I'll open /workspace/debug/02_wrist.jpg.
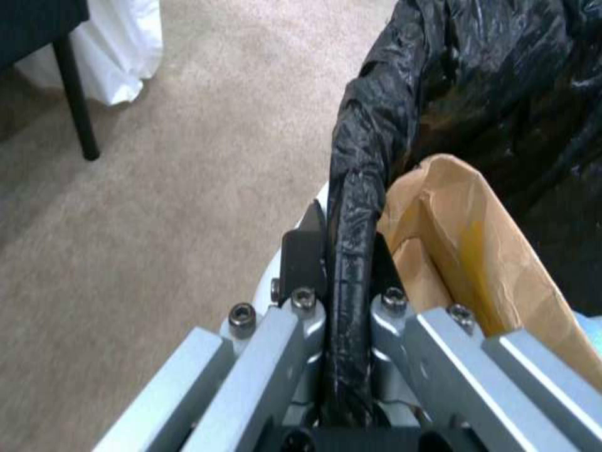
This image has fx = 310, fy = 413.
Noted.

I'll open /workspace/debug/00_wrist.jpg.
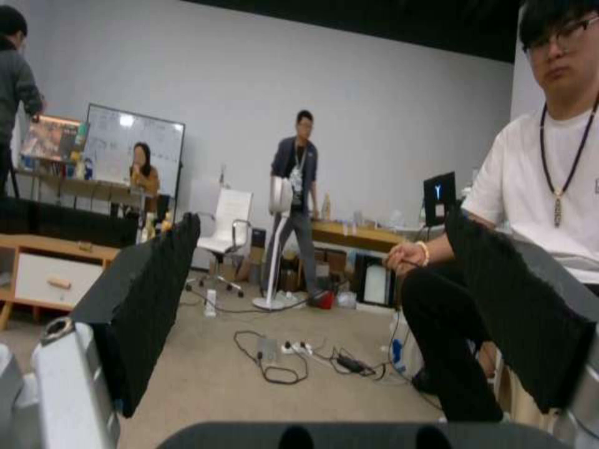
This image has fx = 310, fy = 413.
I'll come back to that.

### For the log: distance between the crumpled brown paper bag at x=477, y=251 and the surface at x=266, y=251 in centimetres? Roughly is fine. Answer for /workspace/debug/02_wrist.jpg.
43

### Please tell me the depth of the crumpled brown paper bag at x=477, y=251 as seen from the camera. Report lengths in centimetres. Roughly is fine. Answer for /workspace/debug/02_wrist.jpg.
15

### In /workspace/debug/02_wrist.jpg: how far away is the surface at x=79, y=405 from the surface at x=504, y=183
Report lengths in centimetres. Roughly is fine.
48

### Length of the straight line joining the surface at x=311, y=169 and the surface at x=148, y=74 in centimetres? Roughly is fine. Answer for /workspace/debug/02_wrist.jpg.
36

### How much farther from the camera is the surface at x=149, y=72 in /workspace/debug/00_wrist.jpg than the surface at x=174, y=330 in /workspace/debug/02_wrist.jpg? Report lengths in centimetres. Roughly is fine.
417

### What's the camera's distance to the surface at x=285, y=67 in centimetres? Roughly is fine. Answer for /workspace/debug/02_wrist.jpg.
83

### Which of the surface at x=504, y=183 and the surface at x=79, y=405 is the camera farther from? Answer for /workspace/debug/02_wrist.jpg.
surface at x=79, y=405

